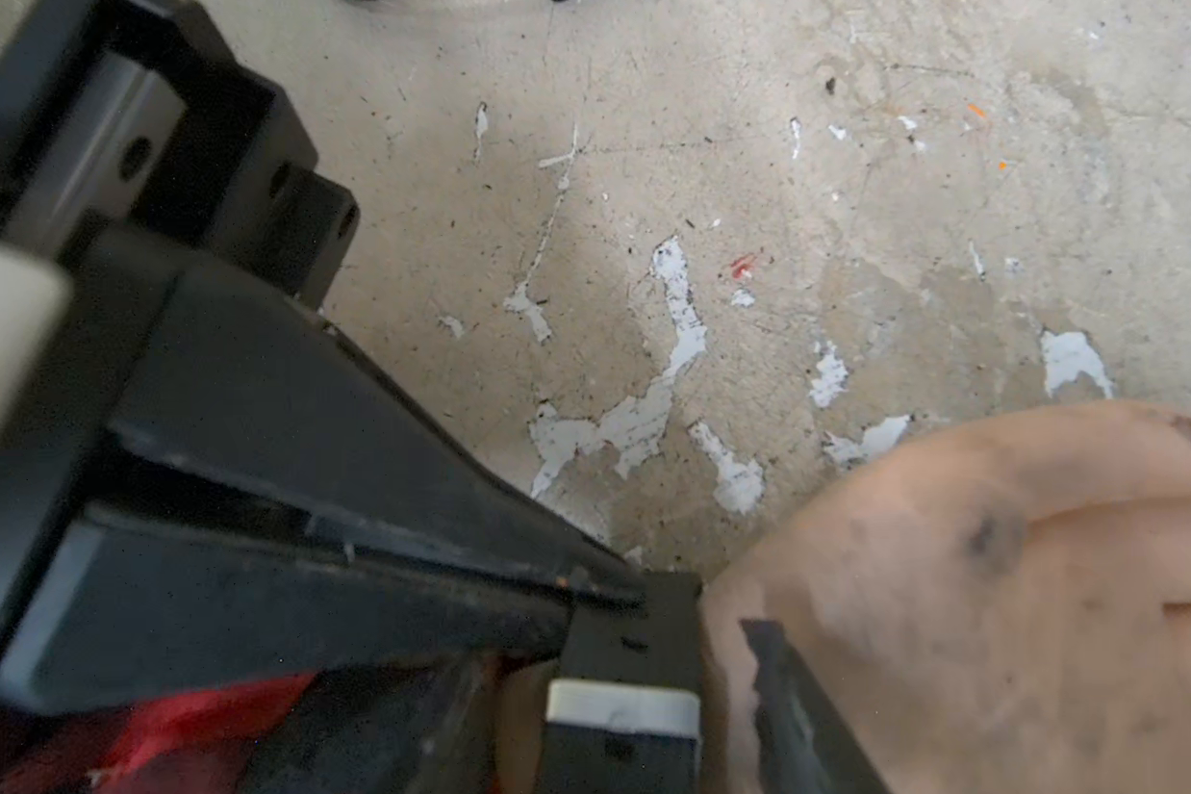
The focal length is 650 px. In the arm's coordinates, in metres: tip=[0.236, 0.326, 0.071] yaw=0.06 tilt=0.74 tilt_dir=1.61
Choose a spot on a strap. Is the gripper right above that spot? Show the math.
Strap: pixel (624, 770)
Going straight down, the gripper lands at: (622, 685)
Gap right in the picture ≈ 0.001 m
Gap up in the picture ≈ -0.008 m
Picture right, in the arm's axes = (cos(yaw), sin(yaw)) = (cos(0.06), sin(0.06)) = (0.998, 0.060)
Picture up, in the arm's axes = (-sin(yaw), cos(yaw)) = (-0.060, 0.998)
Move = gap right × picture right + gap up × picture up = 0.001 × (0.998, 0.060) + (-0.008) × (-0.060, 0.998) = (0.001, -0.008) m
Goal = tip + move = (0.236, 0.326) + (0.001, -0.008) = (0.237, 0.318) m
Length of the move = √(0.001² + (-0.008)²) = 0.008 m
Lined up (within 0.02 m)? 0.008 < 0.02, so yes
